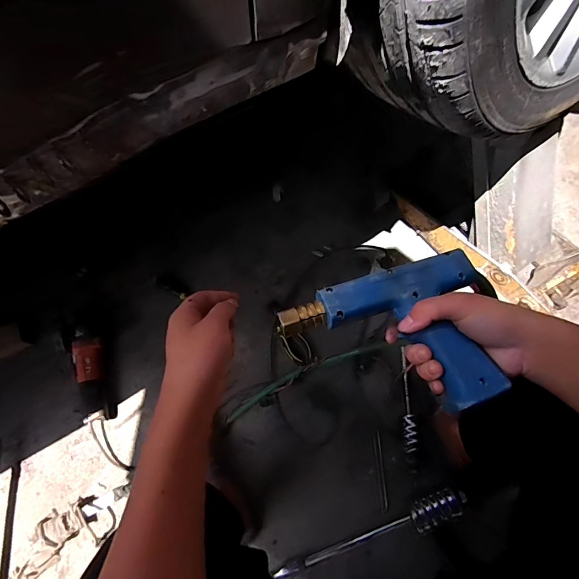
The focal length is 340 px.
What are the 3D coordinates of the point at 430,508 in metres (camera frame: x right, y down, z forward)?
(0.286, 0.444, 0.688)

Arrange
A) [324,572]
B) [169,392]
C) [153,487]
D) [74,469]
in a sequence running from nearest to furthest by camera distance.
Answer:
[153,487], [169,392], [324,572], [74,469]

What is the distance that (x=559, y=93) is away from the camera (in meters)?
0.510

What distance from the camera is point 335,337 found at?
2.839ft

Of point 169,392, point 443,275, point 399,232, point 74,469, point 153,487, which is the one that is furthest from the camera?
point 399,232

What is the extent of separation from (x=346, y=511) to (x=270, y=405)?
0.918ft

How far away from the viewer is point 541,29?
0.401 meters

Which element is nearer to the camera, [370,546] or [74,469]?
[370,546]

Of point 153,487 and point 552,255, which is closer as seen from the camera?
point 153,487

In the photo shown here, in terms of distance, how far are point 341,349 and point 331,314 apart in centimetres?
54.7

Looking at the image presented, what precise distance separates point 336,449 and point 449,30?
0.780m

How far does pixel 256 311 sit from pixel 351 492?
48.7 cm

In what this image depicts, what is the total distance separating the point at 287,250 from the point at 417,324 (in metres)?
0.719

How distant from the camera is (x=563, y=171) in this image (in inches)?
42.06

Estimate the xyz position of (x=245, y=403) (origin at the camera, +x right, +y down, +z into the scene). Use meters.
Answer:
(-0.108, 0.278, 0.834)

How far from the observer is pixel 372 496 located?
757 mm

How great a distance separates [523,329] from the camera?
0.296 m

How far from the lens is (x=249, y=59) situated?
31.2 cm

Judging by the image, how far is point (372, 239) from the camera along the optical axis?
993 mm

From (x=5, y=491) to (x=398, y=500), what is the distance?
2.913ft

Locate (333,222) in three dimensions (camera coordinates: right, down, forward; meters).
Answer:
(0.129, -0.197, 1.007)

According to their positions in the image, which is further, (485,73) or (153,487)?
(485,73)

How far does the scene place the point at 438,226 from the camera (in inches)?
35.05
